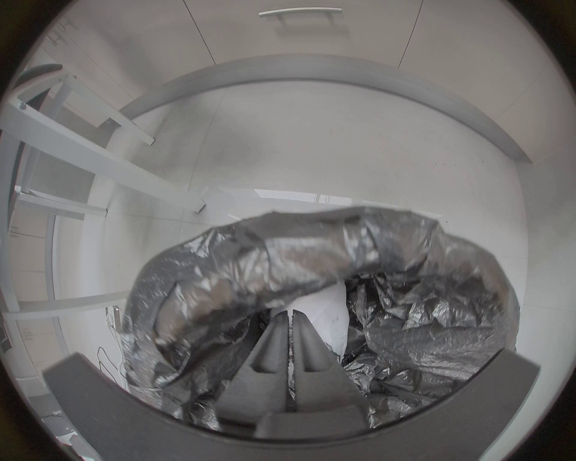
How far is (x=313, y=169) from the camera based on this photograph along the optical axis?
307 millimetres

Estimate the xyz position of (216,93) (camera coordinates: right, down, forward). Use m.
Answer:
(-0.234, -0.452, 0.382)

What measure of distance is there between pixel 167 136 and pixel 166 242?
13.79 inches

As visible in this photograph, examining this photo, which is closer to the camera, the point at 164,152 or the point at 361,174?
the point at 361,174

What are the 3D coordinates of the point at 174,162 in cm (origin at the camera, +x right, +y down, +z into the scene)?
(-31.6, -18.9, 35.3)

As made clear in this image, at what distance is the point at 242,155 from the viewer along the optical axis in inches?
12.96

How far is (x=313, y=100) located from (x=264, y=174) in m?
0.256

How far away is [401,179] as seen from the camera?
28.4 cm

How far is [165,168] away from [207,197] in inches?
7.91

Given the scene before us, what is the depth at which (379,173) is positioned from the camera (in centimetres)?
29.1

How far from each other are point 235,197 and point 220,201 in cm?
3.7

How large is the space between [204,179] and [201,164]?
0.159 feet

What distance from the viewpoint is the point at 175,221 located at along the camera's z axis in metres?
0.325

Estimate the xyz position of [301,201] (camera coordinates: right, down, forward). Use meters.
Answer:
(0.028, -0.057, 0.300)

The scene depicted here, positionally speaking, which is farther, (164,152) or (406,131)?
(164,152)

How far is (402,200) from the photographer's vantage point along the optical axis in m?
0.278

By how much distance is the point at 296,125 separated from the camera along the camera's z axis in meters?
0.327

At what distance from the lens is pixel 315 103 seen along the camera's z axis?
33.3cm

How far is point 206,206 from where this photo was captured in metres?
0.321

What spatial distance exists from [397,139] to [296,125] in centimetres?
25.1
